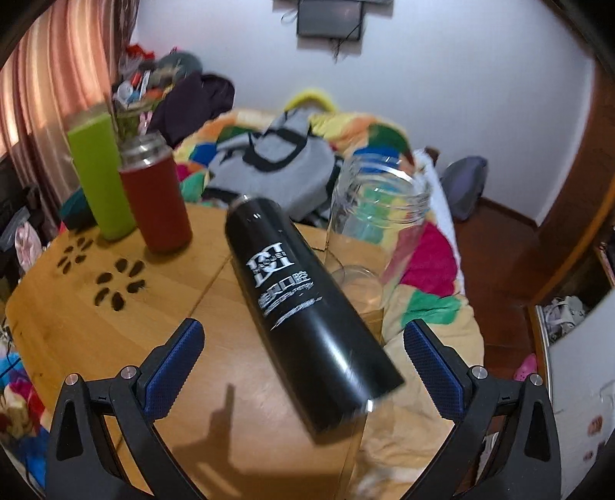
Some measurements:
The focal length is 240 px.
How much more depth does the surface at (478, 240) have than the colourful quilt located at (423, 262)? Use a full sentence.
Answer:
The distance from the camera to the surface at (478, 240) exceeds that to the colourful quilt located at (423, 262) by 88.2 cm.
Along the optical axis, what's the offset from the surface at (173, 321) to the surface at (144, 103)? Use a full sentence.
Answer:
Along the optical axis, the surface at (144, 103) is offset behind the surface at (173, 321) by 96.3 cm.
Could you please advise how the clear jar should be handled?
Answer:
Gently, with a light grip
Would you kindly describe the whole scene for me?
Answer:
A gripper with two blue-padded fingers is reaching over a wooden tabletop that holds several upright containers and has dark paw prints on it. Behind the table is a surface covered with colourful patterned fabric, with a grey bag and other belongings piled on it. A pale wall, a striped curtain and a reddish-brown floor are visible in the background.
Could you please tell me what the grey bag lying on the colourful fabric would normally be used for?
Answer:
It is normally used for carrying personal belongings.
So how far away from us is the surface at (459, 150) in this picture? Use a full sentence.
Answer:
By my estimate, the surface at (459, 150) is 129.8 cm from the camera.
